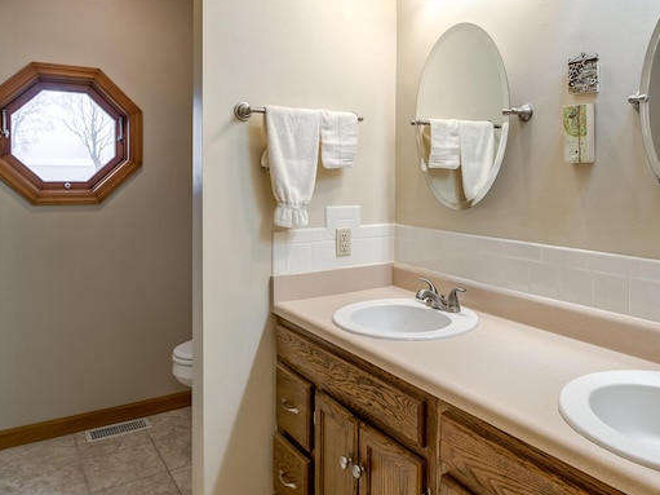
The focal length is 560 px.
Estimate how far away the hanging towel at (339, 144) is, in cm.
203.5
